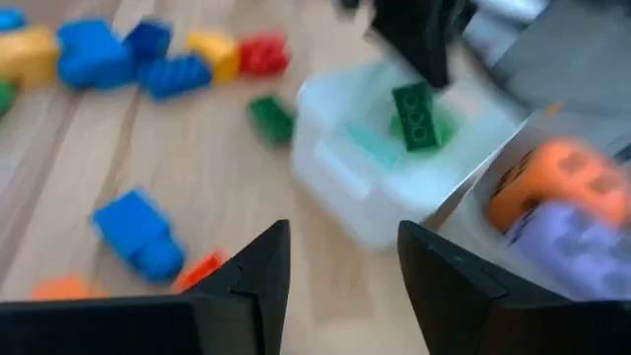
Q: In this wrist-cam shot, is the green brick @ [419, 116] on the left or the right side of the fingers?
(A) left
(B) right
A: (B)
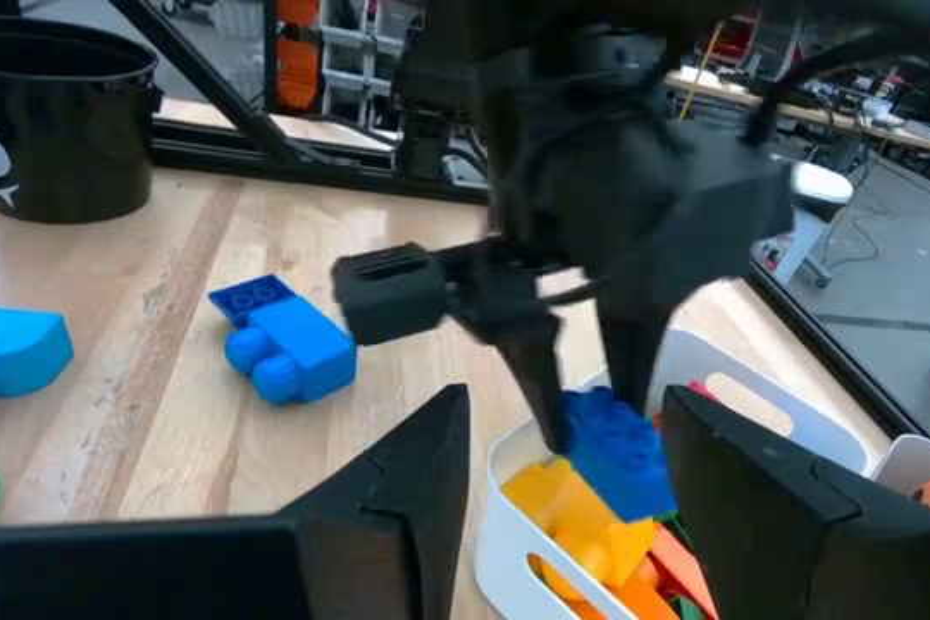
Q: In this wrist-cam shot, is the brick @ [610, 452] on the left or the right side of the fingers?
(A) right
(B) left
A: (A)
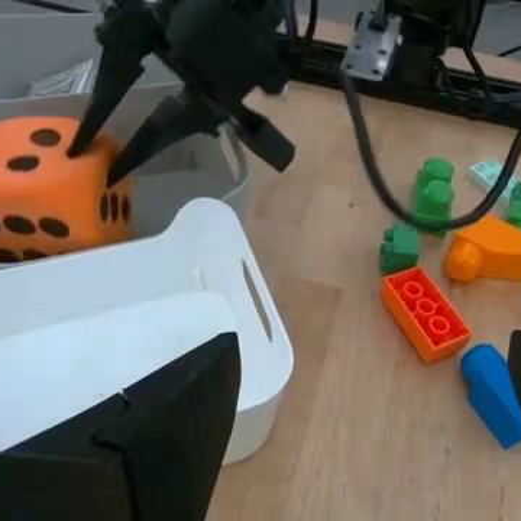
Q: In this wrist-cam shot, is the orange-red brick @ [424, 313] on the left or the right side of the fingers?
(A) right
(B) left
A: (A)
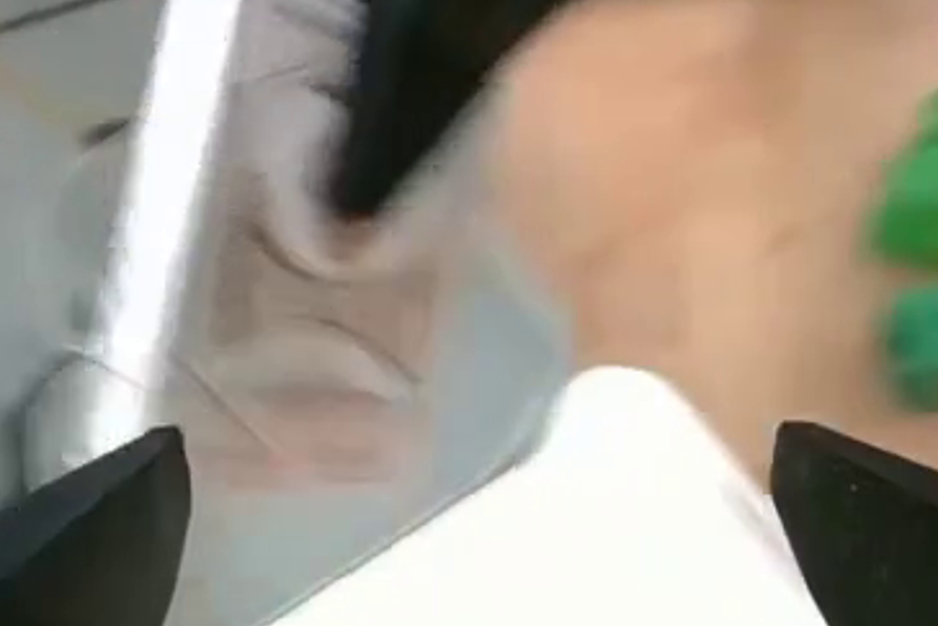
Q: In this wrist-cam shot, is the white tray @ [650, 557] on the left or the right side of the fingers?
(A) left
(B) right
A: (B)
